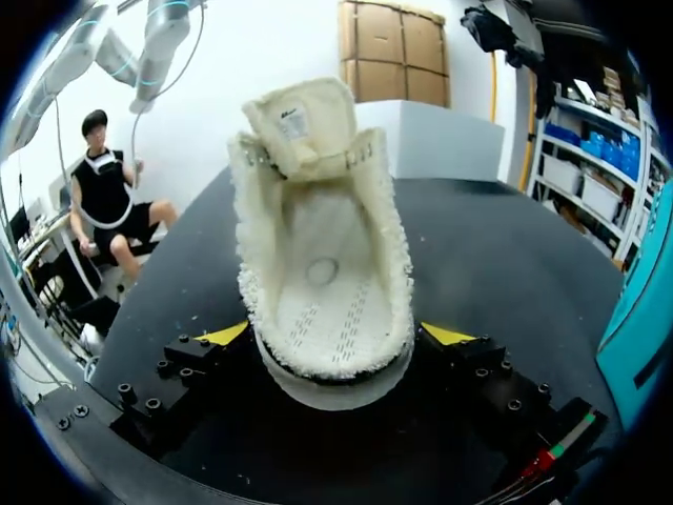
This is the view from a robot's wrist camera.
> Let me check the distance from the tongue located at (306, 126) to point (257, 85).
Around 142 cm, point to point.
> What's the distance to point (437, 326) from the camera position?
The camera is 12 cm from point (437, 326).
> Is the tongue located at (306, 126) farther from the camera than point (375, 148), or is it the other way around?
It's the tongue located at (306, 126).
